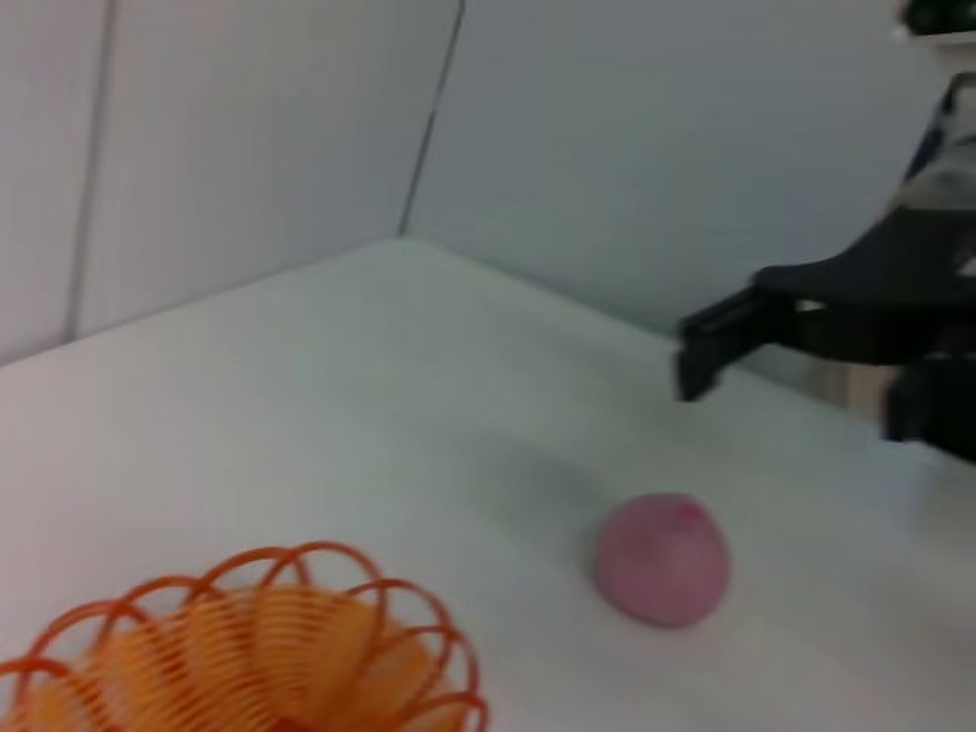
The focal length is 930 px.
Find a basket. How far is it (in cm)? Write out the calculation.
Location: (279, 654)
Endpoints: (38, 637), (464, 637)
Size in pixels = 464 − 38 = 426 px
Actual size ≈ 13.7 cm
Depth = focal length × actual size ÷ size in pixels = 930 × 13.7 ÷ 426 = 29.9 cm
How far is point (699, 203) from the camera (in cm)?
77.4
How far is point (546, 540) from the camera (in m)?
0.47
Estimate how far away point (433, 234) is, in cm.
84.4
